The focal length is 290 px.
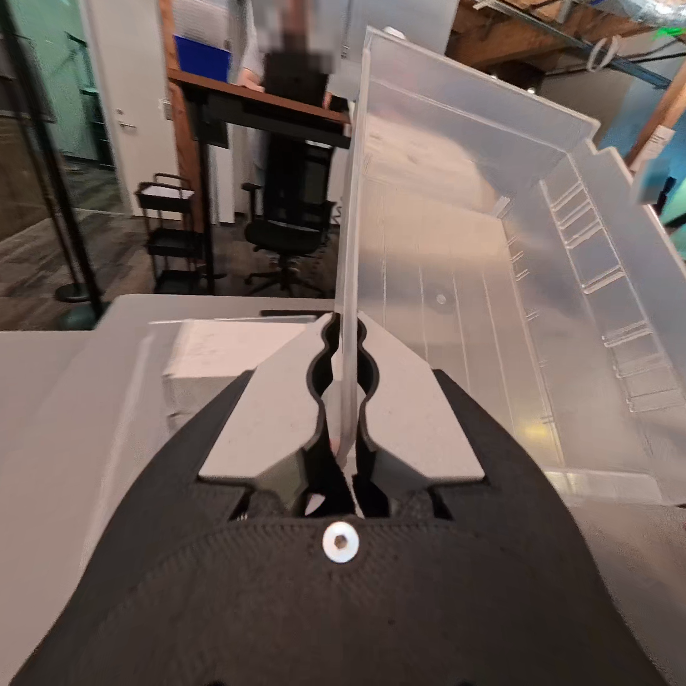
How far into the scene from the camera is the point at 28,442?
0.310 metres

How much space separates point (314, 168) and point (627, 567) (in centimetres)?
236.4

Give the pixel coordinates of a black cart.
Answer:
[167,230]

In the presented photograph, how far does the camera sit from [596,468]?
0.633 ft

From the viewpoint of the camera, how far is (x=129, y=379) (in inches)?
16.01

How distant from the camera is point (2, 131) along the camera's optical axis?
7.573 feet

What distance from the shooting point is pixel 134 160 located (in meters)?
3.159

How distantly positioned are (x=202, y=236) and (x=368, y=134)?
6.148 ft

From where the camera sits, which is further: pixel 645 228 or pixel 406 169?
pixel 406 169

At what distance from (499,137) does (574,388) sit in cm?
22.6

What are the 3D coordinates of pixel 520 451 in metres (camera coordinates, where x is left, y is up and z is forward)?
(-0.042, -0.026, 0.068)

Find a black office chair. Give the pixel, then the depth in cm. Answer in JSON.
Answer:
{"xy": [286, 230], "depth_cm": 208.5}

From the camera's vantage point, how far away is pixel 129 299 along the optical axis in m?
0.575

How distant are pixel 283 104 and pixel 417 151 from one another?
142.4cm

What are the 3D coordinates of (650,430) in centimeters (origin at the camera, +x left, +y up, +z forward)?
(-18.7, -5.3, 17.5)

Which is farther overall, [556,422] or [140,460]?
[140,460]

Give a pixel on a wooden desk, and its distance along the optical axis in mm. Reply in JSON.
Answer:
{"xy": [259, 104], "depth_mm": 1336}

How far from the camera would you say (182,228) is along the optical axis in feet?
11.712

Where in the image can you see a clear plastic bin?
(463,230)

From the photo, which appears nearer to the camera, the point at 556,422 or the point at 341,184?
the point at 556,422

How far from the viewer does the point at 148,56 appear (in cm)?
280.2
